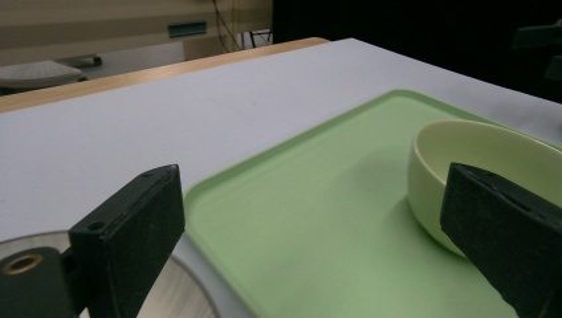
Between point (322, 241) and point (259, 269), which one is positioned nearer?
point (259, 269)

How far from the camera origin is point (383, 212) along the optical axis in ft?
0.77

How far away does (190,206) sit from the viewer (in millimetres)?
220

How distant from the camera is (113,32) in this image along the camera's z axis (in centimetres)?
117.9

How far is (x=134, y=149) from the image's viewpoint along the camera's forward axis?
275 millimetres

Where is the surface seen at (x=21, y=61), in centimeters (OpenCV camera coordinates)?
(-93.2, -35.1, 102.8)

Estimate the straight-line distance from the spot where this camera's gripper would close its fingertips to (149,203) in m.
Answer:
0.06

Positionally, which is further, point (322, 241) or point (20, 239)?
point (322, 241)

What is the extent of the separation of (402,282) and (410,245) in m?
0.03

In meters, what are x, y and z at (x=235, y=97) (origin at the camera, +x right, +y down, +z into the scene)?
(-0.061, -0.082, 0.380)

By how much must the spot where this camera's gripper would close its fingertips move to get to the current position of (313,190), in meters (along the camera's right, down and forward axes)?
(0.018, 0.019, 0.136)

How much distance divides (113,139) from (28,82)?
4.796 feet

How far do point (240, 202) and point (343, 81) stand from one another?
30.8 cm

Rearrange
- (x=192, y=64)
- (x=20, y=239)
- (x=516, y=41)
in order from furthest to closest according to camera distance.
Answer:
(x=192, y=64) > (x=516, y=41) > (x=20, y=239)

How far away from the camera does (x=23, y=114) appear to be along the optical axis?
0.994 ft

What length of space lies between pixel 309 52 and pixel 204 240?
18.17 inches

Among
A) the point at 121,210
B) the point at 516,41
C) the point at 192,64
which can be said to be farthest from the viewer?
the point at 192,64

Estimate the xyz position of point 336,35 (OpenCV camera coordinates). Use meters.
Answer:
(0.232, -0.526, 1.216)

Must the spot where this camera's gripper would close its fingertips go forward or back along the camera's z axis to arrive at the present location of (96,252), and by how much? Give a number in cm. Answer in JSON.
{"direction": "back", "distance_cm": 5.6}

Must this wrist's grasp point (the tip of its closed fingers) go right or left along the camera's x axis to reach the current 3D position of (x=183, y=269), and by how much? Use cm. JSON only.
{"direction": "left", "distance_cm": 6.4}

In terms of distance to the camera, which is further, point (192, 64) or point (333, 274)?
point (192, 64)

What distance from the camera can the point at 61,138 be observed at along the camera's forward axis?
276 millimetres

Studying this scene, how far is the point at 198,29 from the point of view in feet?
4.69

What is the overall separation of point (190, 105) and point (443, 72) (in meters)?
0.47

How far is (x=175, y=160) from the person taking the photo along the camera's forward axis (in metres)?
0.27

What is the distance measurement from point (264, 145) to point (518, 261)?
248 mm

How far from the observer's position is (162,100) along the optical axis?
1.163 ft
